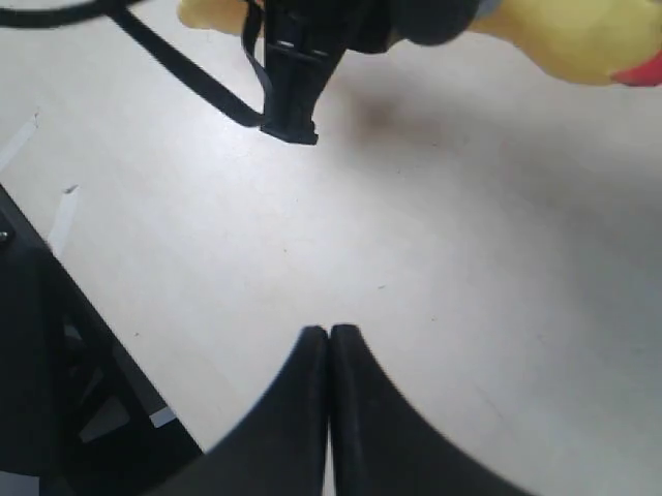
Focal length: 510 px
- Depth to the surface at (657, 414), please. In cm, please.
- 27.1 centimeters
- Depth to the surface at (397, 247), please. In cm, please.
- 34.7 centimeters
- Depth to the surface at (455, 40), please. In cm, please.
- 37.8 centimeters
